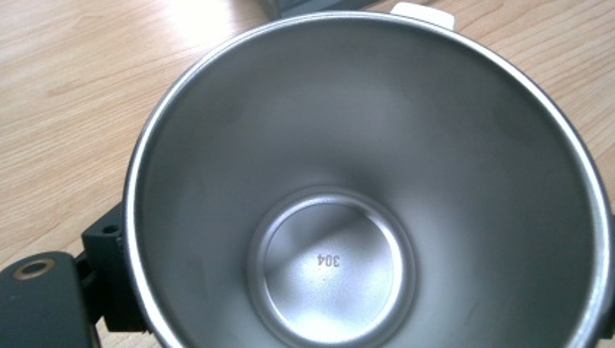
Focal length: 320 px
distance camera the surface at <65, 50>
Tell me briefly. The camera sees the surface at <65, 50> at a depth of 9 inches.
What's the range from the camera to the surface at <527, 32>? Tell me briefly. In camera coordinates, the surface at <527, 32> has a depth of 9 inches.
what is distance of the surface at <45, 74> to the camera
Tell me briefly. The range from the camera to the surface at <45, 74> is 8 inches.
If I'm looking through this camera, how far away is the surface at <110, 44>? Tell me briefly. Relative to the camera, the surface at <110, 44> sits at a depth of 9 inches.
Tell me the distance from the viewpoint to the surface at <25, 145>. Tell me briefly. The camera is separated from the surface at <25, 145> by 7 inches.
